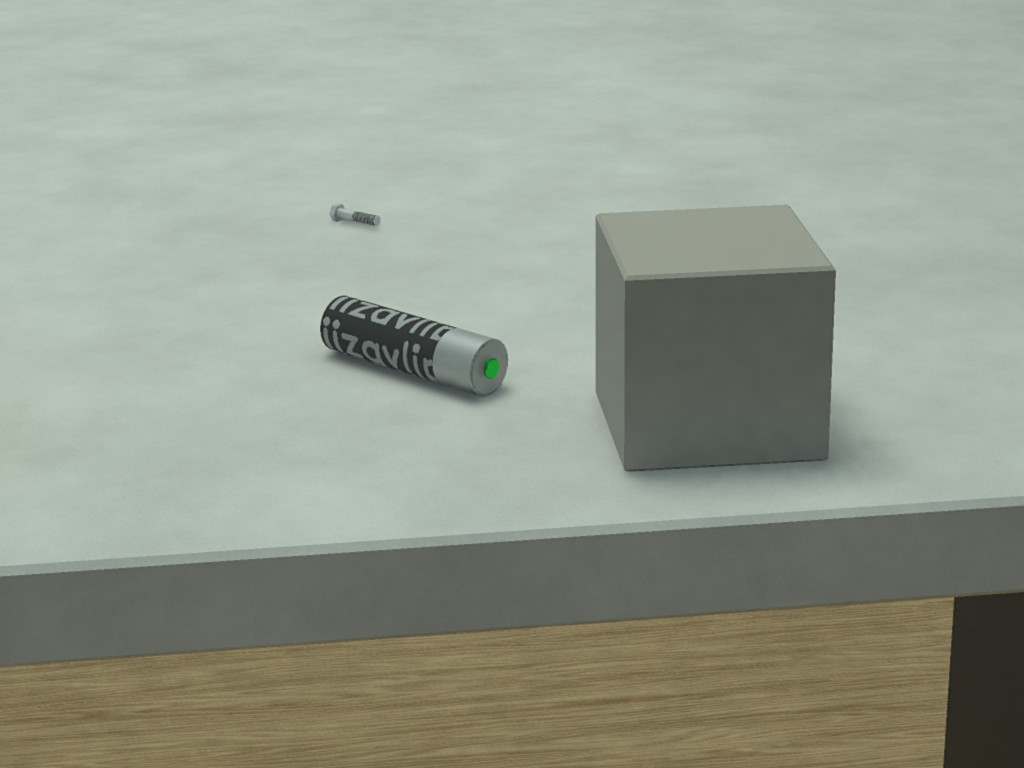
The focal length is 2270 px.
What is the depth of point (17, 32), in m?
1.172
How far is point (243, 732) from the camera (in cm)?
235.9
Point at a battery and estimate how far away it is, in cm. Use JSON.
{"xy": [414, 345], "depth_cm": 70.6}
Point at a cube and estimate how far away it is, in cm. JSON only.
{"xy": [713, 337], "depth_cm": 63.3}
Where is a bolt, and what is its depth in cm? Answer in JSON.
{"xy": [352, 215], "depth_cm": 86.2}
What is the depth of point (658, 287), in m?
0.626
